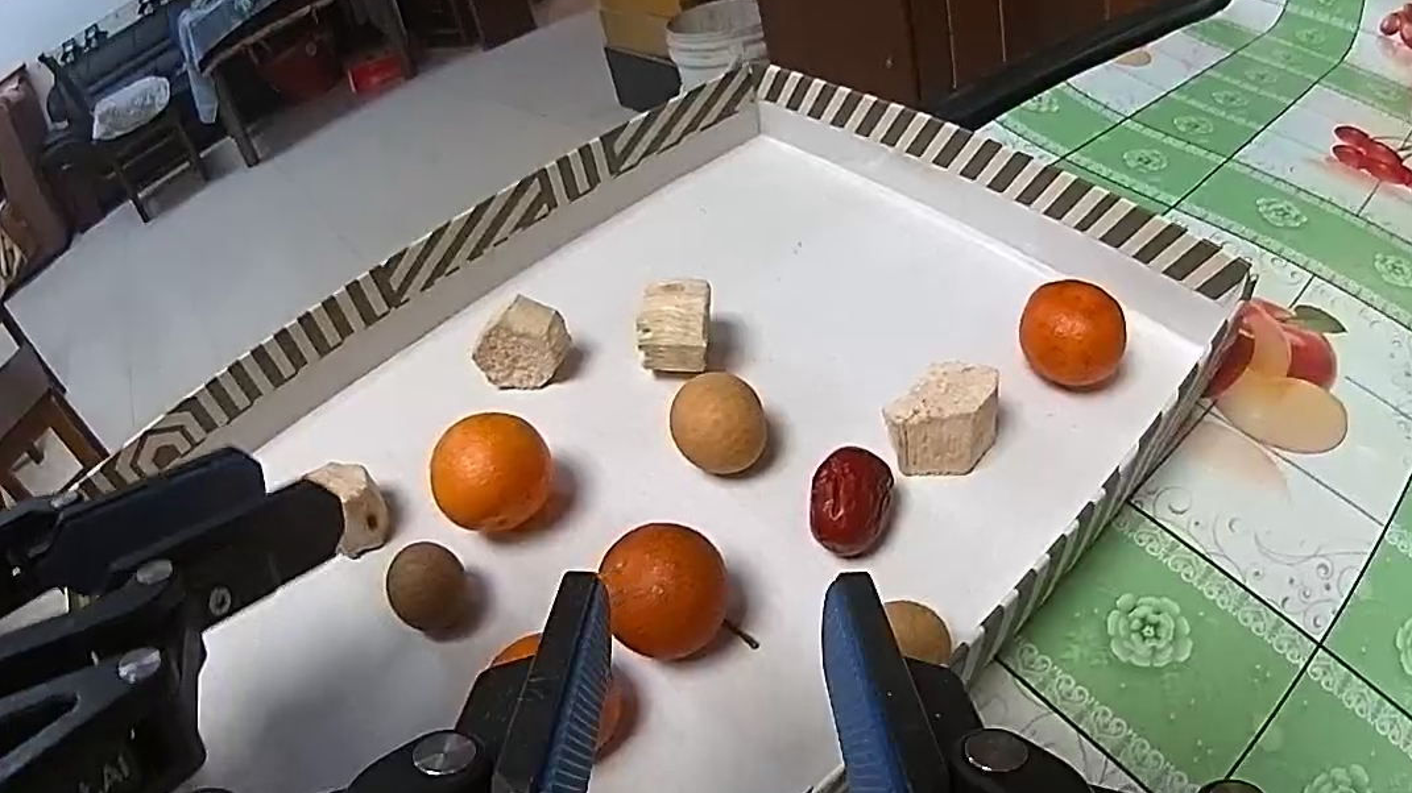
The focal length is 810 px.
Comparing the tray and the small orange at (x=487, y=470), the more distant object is the tray.
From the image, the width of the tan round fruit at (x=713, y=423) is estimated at 2.6 cm.
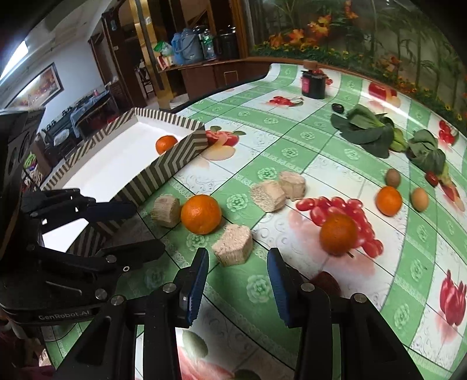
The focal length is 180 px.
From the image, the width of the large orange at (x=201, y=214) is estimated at 3.2 cm.
